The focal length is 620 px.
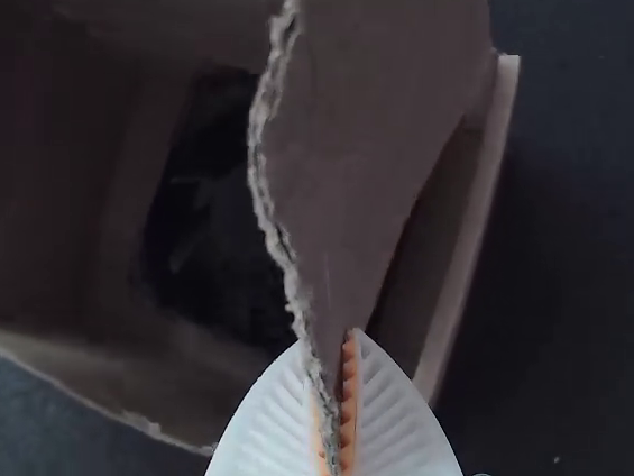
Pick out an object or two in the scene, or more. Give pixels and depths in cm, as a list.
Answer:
- fan [214,259]: 23.5 cm

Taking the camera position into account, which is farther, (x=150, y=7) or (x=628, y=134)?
(x=628, y=134)

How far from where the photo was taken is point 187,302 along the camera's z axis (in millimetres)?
240

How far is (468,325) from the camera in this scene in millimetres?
229

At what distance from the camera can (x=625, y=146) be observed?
22.0 cm

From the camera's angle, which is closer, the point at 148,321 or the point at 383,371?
the point at 383,371

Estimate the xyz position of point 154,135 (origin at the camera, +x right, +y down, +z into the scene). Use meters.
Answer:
(-0.074, -0.047, 0.269)

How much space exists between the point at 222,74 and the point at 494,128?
0.421ft

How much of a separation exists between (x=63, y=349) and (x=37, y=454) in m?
0.10

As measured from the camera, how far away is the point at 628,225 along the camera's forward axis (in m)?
0.22

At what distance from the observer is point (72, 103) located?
0.23 meters

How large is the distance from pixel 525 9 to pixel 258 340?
18.0 centimetres

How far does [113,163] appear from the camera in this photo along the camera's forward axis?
10.59 inches

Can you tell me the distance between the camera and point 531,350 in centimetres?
22.1

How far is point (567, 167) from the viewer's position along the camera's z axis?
8.91 inches

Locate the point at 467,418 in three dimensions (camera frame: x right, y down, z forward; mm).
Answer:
(58, 69, 224)

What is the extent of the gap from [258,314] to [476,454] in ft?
0.33

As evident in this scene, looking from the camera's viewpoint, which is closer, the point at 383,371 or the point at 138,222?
the point at 383,371
